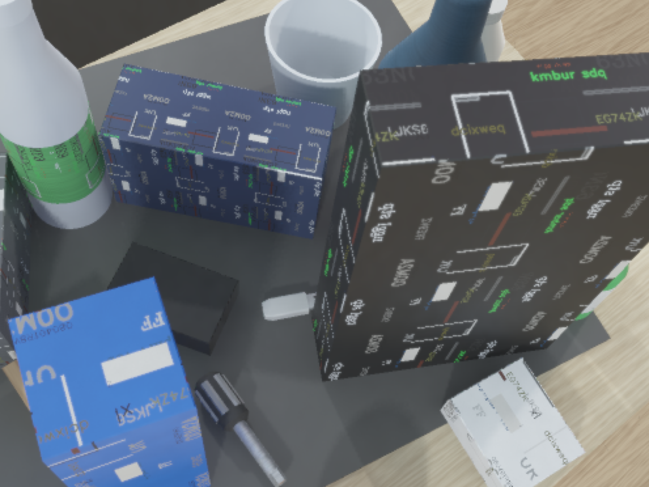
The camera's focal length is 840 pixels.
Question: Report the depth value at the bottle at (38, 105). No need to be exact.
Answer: ~21 inches.

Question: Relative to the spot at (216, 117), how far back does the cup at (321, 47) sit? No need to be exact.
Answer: ~5 inches.

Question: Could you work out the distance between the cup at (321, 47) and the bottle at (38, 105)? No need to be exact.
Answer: ~11 inches.

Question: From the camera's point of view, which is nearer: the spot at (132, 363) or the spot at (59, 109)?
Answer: The spot at (132, 363).

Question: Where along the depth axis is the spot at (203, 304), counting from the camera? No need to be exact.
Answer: ~24 inches.

